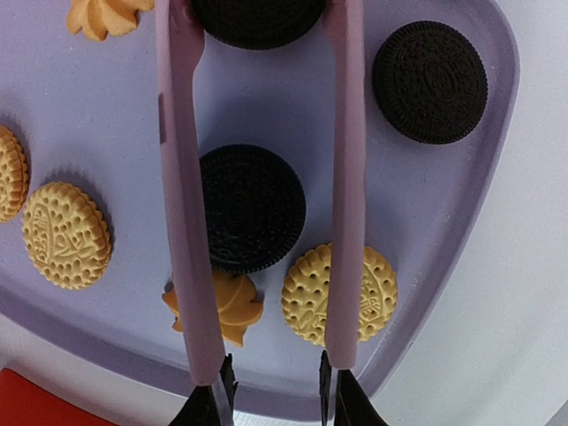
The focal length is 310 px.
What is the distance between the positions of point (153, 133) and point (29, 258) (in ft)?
0.323

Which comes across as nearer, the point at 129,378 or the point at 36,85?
the point at 36,85

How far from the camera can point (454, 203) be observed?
115 mm

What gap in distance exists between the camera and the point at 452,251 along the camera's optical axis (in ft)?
0.380

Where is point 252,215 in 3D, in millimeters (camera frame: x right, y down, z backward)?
(-9, 1, -104)

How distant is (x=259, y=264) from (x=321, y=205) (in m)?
0.032

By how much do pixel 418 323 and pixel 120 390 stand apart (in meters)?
0.173

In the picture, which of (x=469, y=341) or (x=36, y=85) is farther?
(x=469, y=341)

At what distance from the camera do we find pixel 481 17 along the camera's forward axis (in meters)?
0.090

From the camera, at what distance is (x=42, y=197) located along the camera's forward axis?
0.102m

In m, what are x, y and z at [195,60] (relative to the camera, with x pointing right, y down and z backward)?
(-0.026, -0.048, -0.086)

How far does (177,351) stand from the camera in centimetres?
13.5

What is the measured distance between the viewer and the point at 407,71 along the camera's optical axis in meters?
0.093

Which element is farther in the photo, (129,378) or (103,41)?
(129,378)

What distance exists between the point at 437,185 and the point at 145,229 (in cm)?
12.1

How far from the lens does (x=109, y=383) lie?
0.147 metres

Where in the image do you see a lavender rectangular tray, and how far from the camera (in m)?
[115,115], 0.104 m

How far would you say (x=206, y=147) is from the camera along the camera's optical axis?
0.108m
